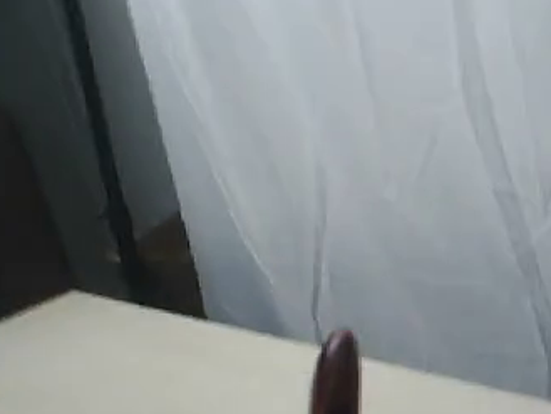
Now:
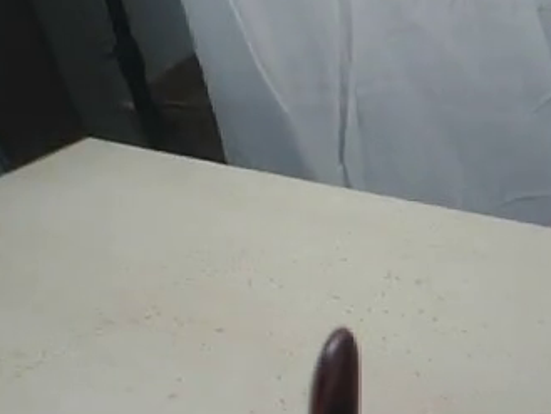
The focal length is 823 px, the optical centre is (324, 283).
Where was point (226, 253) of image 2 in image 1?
[203, 413]
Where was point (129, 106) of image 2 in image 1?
[116, 259]
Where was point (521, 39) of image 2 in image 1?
[480, 217]
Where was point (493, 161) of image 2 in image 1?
[458, 325]
